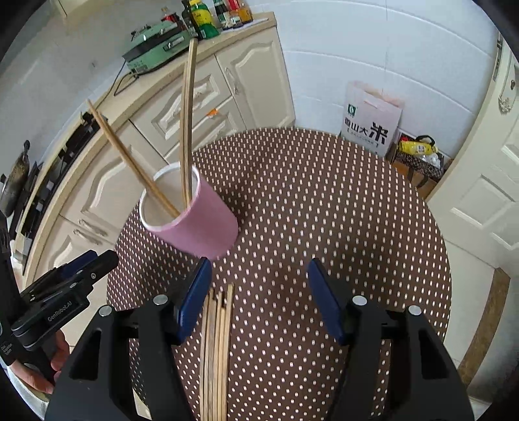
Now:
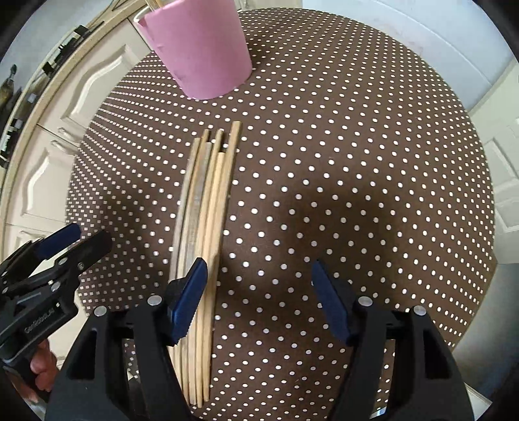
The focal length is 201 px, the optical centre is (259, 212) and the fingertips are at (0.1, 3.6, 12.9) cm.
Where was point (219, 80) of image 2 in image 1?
[214, 250]
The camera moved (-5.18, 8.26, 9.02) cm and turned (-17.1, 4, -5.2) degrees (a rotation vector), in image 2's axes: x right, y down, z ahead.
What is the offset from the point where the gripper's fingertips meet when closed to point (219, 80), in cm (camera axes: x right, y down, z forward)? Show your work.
Match in image 1: (214, 250)
Lens distortion: too large to triangulate
Depth ≈ 14.8 cm
Right of the camera ≈ -3.5 cm
Down from the camera ≈ -11.7 cm
From the fingertips = (right, down, depth) − fingertips = (-3.5, -11.7, 14.8) − (0.1, 3.6, 12.9) = (-3.6, -15.3, 1.9) cm
Between the fingers? no
